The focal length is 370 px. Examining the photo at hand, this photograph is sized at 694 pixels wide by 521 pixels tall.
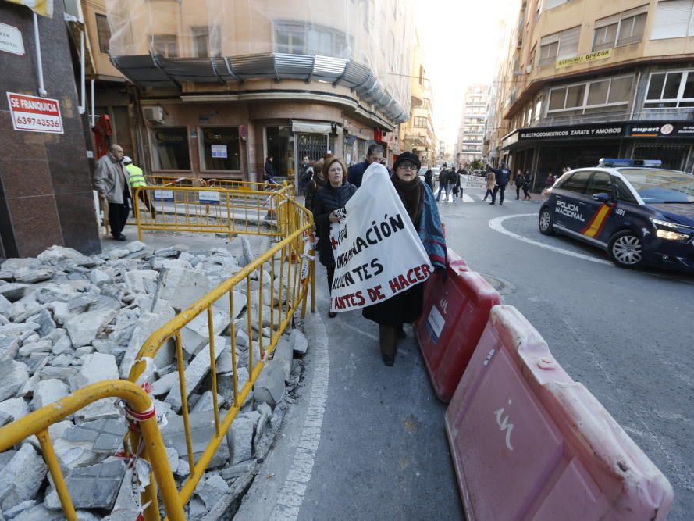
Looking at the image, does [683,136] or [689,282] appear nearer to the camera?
[689,282]

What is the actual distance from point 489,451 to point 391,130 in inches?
1212

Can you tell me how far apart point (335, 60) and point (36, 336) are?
14.9 meters

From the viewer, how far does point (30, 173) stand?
5.35 metres

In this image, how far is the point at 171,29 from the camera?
1527 centimetres

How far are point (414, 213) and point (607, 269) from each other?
5408mm

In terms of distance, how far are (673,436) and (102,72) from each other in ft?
73.9

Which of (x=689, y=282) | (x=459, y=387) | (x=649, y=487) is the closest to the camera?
(x=649, y=487)

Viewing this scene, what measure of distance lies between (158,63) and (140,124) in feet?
14.5

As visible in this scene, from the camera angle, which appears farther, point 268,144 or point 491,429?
point 268,144

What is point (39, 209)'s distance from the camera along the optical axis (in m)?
5.52

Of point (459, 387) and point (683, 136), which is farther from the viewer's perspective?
point (683, 136)

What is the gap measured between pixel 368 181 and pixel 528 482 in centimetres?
236

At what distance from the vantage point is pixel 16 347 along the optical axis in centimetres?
313

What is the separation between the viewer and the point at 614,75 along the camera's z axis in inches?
894

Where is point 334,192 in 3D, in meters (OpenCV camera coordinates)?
(-0.15, -0.78, 4.23)

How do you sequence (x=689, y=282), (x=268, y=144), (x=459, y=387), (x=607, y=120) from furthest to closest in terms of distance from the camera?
1. (x=607, y=120)
2. (x=268, y=144)
3. (x=689, y=282)
4. (x=459, y=387)

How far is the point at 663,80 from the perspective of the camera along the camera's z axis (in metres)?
21.2

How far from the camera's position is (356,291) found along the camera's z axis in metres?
3.32

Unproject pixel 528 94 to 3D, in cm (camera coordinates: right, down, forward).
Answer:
(1468, -1343, 2996)

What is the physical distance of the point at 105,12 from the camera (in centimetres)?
1739

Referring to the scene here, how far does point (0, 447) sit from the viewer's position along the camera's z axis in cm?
91

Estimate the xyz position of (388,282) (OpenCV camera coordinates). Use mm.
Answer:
(347, 184, 3111)
